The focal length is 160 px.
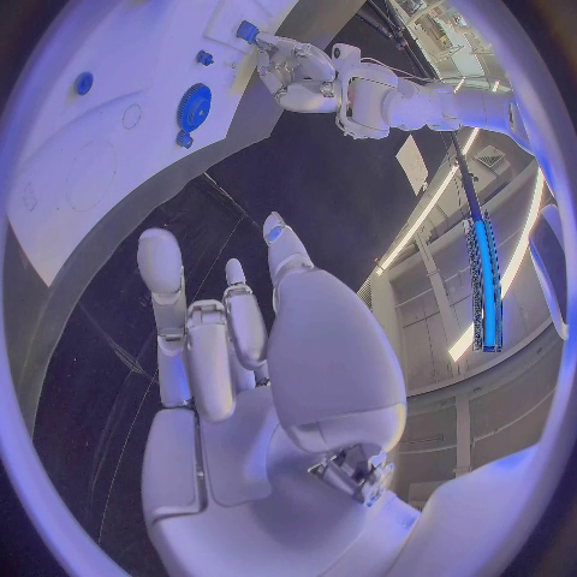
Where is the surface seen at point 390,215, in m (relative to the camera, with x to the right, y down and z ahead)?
(0.776, -0.418, 0.976)

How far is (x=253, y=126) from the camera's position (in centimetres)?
41.5

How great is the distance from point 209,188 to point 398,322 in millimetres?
3127

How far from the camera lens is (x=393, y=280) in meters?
2.79

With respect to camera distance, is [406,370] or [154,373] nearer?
[154,373]

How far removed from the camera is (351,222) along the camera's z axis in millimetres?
1009

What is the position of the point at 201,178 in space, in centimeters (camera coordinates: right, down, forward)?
(-46.4, -50.1, 77.6)

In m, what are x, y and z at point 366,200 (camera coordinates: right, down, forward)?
(0.559, -0.473, 0.943)

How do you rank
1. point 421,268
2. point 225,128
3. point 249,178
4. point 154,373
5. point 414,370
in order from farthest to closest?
point 421,268 > point 414,370 > point 249,178 > point 154,373 > point 225,128

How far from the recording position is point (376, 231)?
1.03 meters

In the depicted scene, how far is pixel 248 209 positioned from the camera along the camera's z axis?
3.203ft

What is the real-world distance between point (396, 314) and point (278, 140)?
285.4 centimetres

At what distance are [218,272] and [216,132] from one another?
0.58 metres

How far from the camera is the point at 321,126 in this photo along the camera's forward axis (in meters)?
0.76

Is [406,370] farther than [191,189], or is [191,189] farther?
[406,370]

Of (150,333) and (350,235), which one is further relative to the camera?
(350,235)

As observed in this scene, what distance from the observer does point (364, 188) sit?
2.986 ft

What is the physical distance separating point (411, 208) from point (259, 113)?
1181 mm

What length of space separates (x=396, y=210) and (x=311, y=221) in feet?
2.12

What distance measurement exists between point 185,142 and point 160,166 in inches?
1.95

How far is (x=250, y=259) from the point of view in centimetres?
91.4

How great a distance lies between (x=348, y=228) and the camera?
3.371 feet

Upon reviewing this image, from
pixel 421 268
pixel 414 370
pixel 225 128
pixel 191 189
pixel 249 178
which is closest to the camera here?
pixel 225 128
